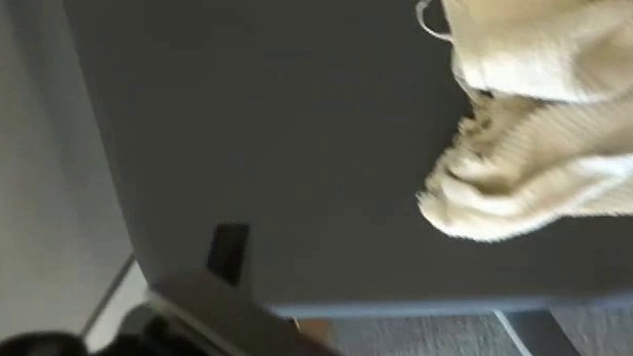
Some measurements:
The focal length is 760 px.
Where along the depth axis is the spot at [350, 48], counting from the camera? 18.9 in.
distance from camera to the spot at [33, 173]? 25.5 in.
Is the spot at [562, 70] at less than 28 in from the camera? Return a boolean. True
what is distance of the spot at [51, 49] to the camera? 26.4 in.
